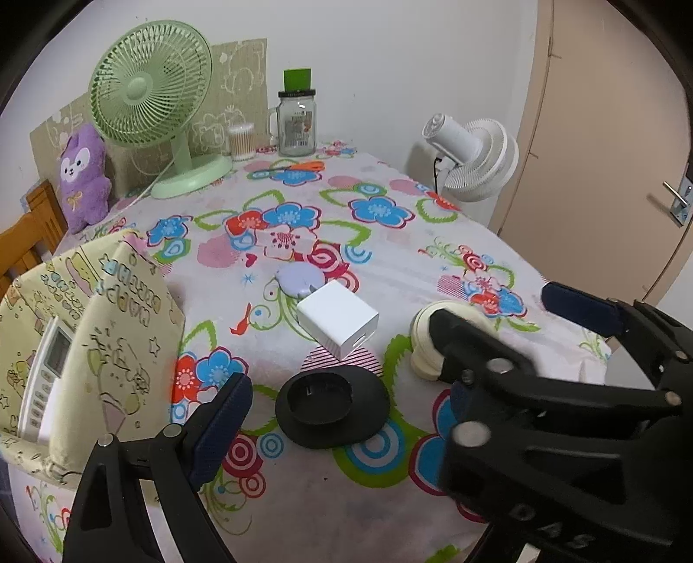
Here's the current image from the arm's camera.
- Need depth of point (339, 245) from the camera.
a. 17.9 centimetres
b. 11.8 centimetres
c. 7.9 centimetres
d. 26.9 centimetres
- d
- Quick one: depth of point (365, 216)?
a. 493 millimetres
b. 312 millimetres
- b
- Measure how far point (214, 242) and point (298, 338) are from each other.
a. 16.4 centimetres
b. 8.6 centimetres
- a
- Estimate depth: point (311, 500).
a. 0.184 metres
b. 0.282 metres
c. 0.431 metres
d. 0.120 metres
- d
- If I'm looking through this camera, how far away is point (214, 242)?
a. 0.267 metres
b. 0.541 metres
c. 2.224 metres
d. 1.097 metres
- a
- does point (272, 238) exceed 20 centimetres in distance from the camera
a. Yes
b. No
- a
